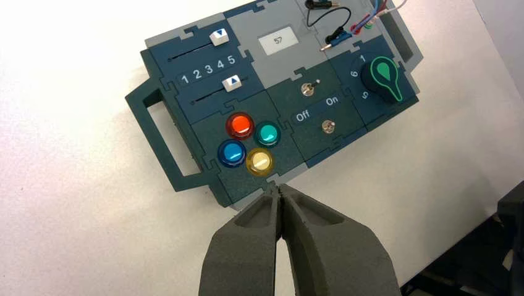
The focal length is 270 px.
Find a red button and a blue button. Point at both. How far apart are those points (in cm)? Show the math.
Red button: pixel (239, 125), depth ≈ 30.5 cm
Blue button: pixel (233, 153), depth ≈ 29.8 cm
Difference in the image plane ≈ 3.3 cm
Depth difference = 30.5 − 29.8 = 0.7 cm
Distance = √(difference in the image plane² + depth difference²) = √(3.3² + 0.7²) = 3.4 cm
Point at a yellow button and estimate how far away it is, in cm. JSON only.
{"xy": [259, 161], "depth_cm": 30.4}
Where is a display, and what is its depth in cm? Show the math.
Position in the image: (278, 40)
Edges: (274, 31), (282, 49)
Size in the image = √((282 − 274)² + (49 − 31)²) = 20 px
True size ≈ 2.6 cm
Depth = focal length × true size / size in the image = 270 × 2.6 / 20 = 35.1 cm
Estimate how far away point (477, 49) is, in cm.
54.4
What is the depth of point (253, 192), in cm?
30.7
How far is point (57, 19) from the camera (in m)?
0.364
